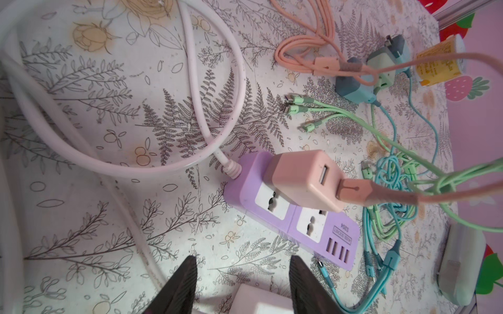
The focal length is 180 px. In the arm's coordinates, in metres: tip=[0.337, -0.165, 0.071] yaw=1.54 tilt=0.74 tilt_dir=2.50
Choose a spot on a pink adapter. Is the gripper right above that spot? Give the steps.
Pink adapter: pixel (304, 179)
Spot straight below the gripper: (207, 237)
Offset right in the image ~ 0.035 m
Offset up in the image ~ 0.043 m
Image right, in the arm's axes = (cos(yaw), sin(yaw)) = (cos(1.54), sin(1.54)) = (0.031, 1.000)
Image up, in the arm's axes = (-sin(yaw), cos(yaw)) = (-1.000, 0.031)
Move = offset right * image right + offset up * image up = 0.035 * (0.031, 1.000) + 0.043 * (-1.000, 0.031) = (-0.042, 0.036) m
New position = tip + move = (0.337, -0.165) + (-0.042, 0.036) = (0.295, -0.129) m
Length of the move = sqrt((-0.042)**2 + 0.036**2) = 0.055 m
Lined up (within 0.02 m)? 0.055 >= 0.02, so no
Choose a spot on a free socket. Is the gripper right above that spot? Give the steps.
Free socket: pixel (272, 201)
Spot straight below the gripper: (207, 237)
Offset right in the image ~ 0.048 m
Offset up in the image ~ 0.027 m
Image right, in the arm's axes = (cos(yaw), sin(yaw)) = (cos(1.54), sin(1.54)) = (0.031, 1.000)
Image up, in the arm's axes = (-sin(yaw), cos(yaw)) = (-1.000, 0.031)
Move = offset right * image right + offset up * image up = 0.048 * (0.031, 1.000) + 0.027 * (-1.000, 0.031) = (-0.026, 0.049) m
New position = tip + move = (0.337, -0.165) + (-0.026, 0.049) = (0.311, -0.116) m
Length of the move = sqrt((-0.026)**2 + 0.049**2) = 0.055 m
Lined up (within 0.02 m)? 0.055 >= 0.02, so no
